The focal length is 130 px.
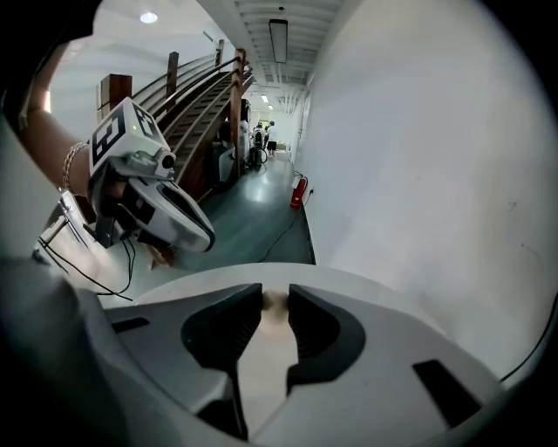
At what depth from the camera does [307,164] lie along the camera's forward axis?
1743 millimetres

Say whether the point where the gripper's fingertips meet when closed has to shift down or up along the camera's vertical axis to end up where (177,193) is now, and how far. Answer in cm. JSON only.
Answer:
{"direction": "up", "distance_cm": 8.5}

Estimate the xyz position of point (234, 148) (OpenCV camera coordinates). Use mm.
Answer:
(-686, -1100, 1883)

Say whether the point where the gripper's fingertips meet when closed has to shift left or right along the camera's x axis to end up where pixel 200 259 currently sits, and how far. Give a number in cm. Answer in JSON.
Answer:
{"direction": "left", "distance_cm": 67.2}

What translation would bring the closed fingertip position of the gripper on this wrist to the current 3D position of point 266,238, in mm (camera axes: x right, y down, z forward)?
(-107, 156, 1221)

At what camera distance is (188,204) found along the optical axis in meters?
0.146

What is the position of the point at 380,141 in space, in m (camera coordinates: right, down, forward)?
(0.407, -0.302, 0.396)

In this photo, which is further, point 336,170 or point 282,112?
point 282,112

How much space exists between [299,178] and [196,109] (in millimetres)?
1661

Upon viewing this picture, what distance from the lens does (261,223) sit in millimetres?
1509

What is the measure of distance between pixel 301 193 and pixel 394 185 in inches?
52.21

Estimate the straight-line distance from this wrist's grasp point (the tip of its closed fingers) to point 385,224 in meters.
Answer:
0.457

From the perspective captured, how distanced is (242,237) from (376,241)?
1.155 meters

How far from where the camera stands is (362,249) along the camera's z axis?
47.7 centimetres

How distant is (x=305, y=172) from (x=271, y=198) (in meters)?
0.629

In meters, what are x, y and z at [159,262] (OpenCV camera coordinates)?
(-0.995, 0.370, 0.852)

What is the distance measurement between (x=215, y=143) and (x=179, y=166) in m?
0.759

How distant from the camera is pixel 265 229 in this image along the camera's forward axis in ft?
4.705

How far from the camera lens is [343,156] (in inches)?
28.13

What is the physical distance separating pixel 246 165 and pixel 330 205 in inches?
100.00

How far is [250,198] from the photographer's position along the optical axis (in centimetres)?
191.4

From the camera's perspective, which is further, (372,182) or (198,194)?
(198,194)

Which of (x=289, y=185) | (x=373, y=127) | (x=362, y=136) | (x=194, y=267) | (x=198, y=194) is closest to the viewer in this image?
(x=373, y=127)

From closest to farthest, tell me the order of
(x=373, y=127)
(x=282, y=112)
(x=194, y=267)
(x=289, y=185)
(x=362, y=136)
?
(x=373, y=127) < (x=362, y=136) < (x=194, y=267) < (x=289, y=185) < (x=282, y=112)

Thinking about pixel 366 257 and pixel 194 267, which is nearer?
pixel 366 257

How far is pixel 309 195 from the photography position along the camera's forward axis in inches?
55.98

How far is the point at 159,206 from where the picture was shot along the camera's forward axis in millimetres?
92
